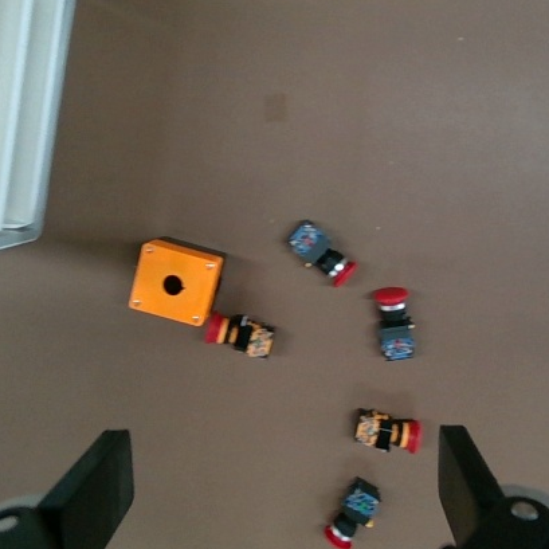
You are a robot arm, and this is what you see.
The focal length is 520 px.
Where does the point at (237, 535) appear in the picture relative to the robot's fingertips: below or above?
below
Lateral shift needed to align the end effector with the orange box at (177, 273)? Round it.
5 in left
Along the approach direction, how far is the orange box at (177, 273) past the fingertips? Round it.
~15 in
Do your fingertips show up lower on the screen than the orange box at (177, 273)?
yes
